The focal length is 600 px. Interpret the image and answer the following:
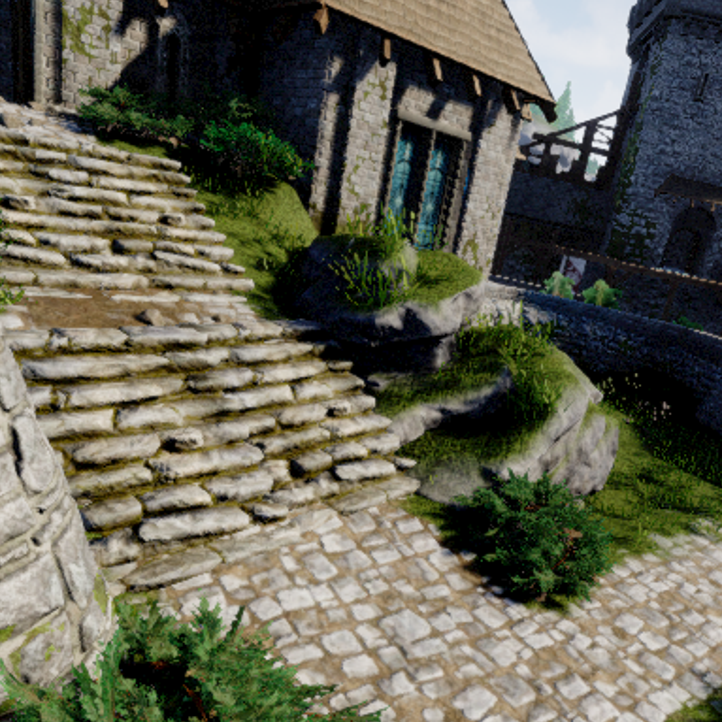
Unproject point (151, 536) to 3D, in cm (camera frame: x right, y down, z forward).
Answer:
(-196, 170, 603)

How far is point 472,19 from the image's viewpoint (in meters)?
14.8

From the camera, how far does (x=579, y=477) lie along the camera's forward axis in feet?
34.0

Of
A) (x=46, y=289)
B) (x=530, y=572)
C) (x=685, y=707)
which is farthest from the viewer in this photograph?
(x=46, y=289)

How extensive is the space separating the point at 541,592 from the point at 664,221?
3674 centimetres

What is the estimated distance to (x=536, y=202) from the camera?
40085 mm

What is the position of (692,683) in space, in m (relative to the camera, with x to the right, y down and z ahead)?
(3.63, 3.53, 5.91)

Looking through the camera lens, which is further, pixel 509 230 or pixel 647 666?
pixel 509 230

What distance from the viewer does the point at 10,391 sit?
3.75 metres

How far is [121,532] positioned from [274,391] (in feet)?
9.29

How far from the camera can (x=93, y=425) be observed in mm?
6721

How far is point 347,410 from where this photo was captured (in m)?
8.86

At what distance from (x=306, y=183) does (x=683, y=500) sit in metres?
10.4

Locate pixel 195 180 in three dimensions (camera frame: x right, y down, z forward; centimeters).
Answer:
(-294, -328, 1201)

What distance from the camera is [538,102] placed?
16048mm

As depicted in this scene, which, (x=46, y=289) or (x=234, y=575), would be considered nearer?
(x=234, y=575)

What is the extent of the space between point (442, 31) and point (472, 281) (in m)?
6.95

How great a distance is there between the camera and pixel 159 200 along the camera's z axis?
10.8m

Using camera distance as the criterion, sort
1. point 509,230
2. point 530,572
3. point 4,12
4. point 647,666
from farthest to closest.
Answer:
point 509,230, point 4,12, point 530,572, point 647,666

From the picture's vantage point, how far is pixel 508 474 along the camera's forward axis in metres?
8.41

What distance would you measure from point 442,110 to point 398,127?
1429 millimetres

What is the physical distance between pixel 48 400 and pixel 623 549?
7.92 meters

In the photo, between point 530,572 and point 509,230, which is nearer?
point 530,572
